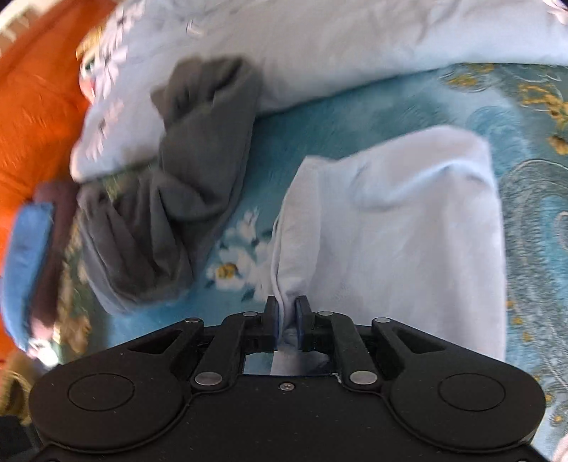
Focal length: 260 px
What's the z-distance of point 315,40 from the camera, in meters? Leave out the unit.
Answer: 0.255
What's the z-distance of the pale blue garment at 400,227 from the camera, in meters? Leave out the unit.
Answer: 0.160
What's the z-distance of point 257,226 from the camera, in meters? Leave out the unit.
Answer: 0.274
What's the z-distance of point 121,298 from the camera, in meters? Leave out the unit.
Answer: 0.227
What's the z-distance of point 280,175 from the camera, in meters? Leave out the unit.
Answer: 0.280
What's the z-distance of point 484,68 from the camera, in meters? Leave out the unit.
Answer: 0.198
How much distance lies between the pale blue garment at 400,227 and point 315,40, point to point, in meters? Leave out the unit.
Answer: 0.253
